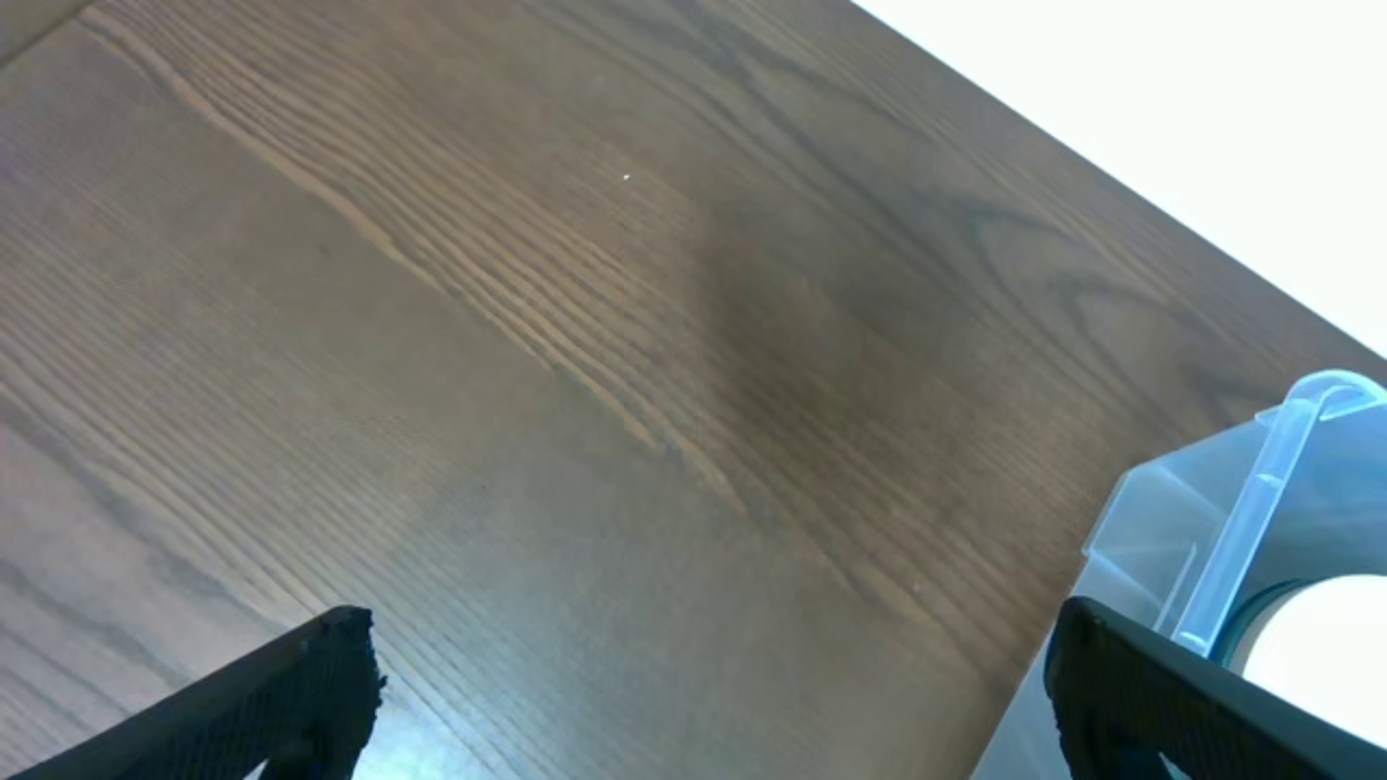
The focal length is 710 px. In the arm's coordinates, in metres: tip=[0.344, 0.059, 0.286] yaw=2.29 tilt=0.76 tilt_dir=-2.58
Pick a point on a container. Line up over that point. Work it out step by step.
Container: pixel (1249, 512)
Where the gripper would land: (611, 612)
Offset right in the picture: about 0.256 m
Offset up in the picture: about 0.042 m
Picture right, in the arm's axes = (cos(yaw), sin(yaw)) = (cos(2.29), sin(2.29)) = (-0.659, 0.752)
Picture up, in the arm's axes = (-sin(yaw), cos(yaw)) = (-0.752, -0.659)
Move = offset right * picture right + offset up * picture up = 0.256 * (-0.659, 0.752) + 0.042 * (-0.752, -0.659) = (-0.200, 0.165) m
New position = tip + move = (0.344, 0.059) + (-0.200, 0.165) = (0.144, 0.224) m
Length of the move = sqrt((-0.200)^2 + 0.165^2) = 0.259 m
Lined up already (within 0.02 m)? 0.259 >= 0.02, so no
